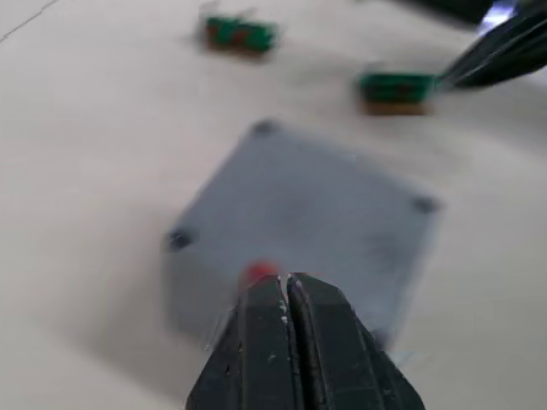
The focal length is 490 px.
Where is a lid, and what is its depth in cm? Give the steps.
Position in the image: (319, 210)
Endpoints: (183, 211), (403, 301)
Span in the image = √((403 − 183)² + (301 − 211)²) = 238 px
Actual span ≈ 7.8 cm
Distance from the camera = focal length × actual span / span in the image = 490 × 7.8 / 238 = 16.1 cm
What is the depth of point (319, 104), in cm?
29.0
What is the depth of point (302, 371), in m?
0.069
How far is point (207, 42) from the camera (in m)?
0.312
